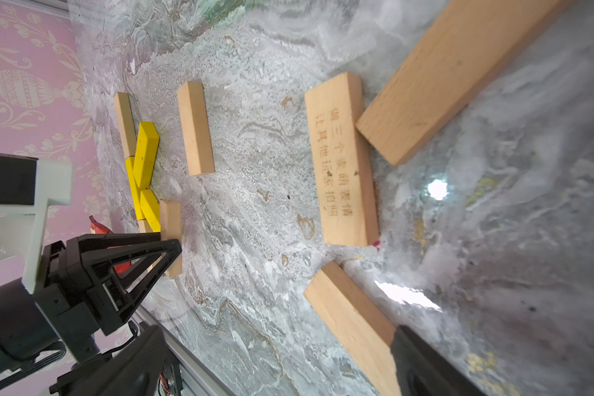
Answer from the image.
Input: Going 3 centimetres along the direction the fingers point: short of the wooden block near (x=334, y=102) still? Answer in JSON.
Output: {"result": true}
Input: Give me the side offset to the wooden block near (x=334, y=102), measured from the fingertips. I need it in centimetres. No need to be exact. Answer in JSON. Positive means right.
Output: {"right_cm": 3}
